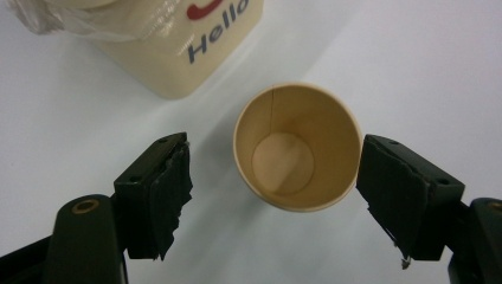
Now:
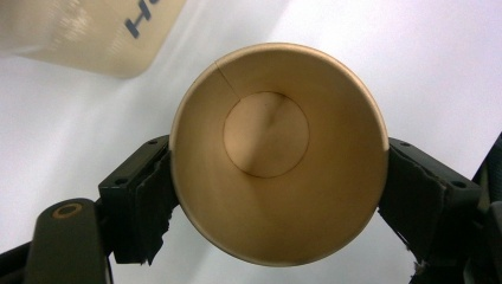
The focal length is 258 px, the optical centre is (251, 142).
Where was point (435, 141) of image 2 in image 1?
hidden
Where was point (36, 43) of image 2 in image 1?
[132, 35]
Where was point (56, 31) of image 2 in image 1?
[147, 31]
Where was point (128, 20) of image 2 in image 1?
[190, 46]
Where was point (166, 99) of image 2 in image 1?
[199, 122]
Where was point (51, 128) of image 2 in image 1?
[96, 129]
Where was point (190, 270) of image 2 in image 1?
out of view
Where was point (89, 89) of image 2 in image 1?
[138, 103]
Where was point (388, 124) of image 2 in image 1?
hidden
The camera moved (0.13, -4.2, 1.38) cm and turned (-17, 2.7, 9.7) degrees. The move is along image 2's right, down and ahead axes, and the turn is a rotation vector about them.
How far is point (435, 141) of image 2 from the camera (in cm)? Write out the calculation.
Match in image 1: hidden, so can't triangulate
Depth: about 20.6 cm
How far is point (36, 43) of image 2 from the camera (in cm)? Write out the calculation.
Match in image 1: (132, 35)
Lens distortion: small
Without the rotation = (132, 35) rotated by (17, -2.7, -9.7) degrees = (66, -45)
Disparity in y = -45 - 43 = -88 px
Pixels from centre = -45 - 142 = -187 px
Depth = (focal length * move down - pixels from centre * move ahead) / disparity = (258 * (-4.2) - (-187) * 1.38) / (-88) = (-1083.6 - (-258.06)) / (-88) = -825.54 / (-88) = 9.4 cm
